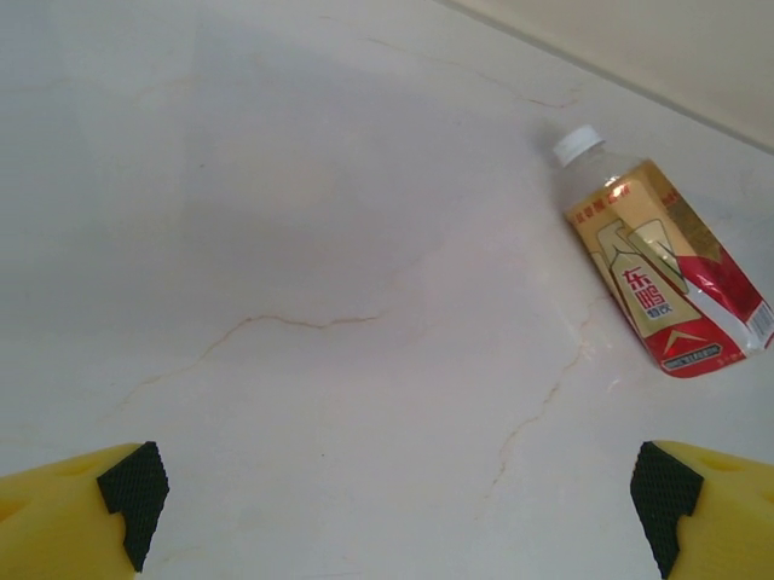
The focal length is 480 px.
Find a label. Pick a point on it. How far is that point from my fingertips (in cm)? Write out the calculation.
Where the fingertips would meet: at (395, 466), depth ~ 9.4 cm
Label: at (694, 308), depth ~ 29.3 cm
Forward = object depth - fingertip depth = 29.3 - 9.4 = 19.9 cm
Right of the fingertips ~ 19.0 cm
Down from the fingertips ~ -2.3 cm
Straight-line distance = sqrt(forward**2 + right**2 + down**2) = sqrt(19.9**2 + 19.0**2 + (-2.3)**2) = 27.6 cm
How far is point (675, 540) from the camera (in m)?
0.079
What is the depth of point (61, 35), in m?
0.245
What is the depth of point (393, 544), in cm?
22.2
